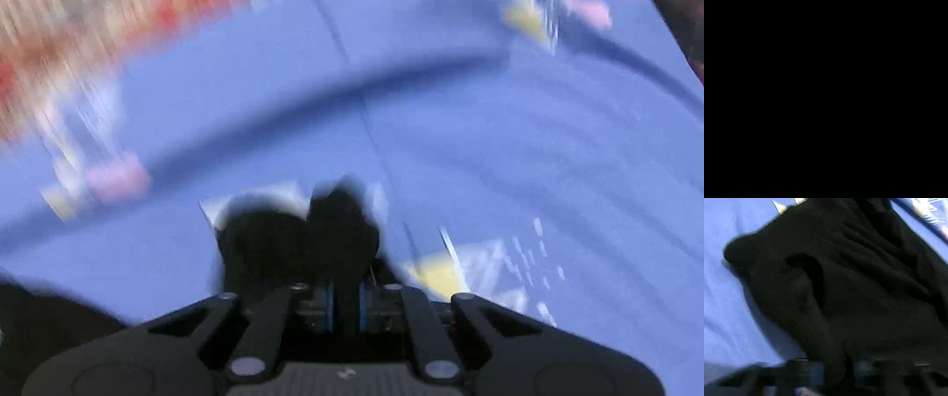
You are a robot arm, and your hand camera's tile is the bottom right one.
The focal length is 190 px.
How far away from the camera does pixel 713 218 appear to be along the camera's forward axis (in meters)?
0.17

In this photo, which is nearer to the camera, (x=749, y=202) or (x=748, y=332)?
(x=748, y=332)

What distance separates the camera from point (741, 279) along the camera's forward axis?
0.15 metres

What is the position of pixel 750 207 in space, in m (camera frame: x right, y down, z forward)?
(-0.091, -0.106, 0.198)

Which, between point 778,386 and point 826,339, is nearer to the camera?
point 778,386

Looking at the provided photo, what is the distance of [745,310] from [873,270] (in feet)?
0.41

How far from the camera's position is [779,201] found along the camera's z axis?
223 millimetres

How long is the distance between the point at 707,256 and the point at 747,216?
0.219 ft

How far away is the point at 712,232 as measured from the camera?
16.5cm

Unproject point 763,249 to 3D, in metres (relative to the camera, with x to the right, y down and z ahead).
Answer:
(-0.052, -0.040, 0.148)

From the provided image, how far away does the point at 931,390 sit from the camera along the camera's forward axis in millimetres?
61

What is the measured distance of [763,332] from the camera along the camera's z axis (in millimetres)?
142

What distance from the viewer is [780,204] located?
0.724 feet

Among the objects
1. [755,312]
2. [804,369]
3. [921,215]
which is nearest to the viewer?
[804,369]

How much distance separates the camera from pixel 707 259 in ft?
0.49

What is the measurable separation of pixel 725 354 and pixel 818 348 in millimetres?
70

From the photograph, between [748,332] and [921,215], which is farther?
[921,215]

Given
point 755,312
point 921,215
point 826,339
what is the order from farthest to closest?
point 921,215 → point 755,312 → point 826,339

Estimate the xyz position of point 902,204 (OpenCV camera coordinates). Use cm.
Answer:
(17.2, -21.5, 37.6)

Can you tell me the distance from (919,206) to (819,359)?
414 millimetres

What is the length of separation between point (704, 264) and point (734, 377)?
11.9 centimetres

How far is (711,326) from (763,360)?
4.9 centimetres

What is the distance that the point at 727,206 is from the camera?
0.618 feet
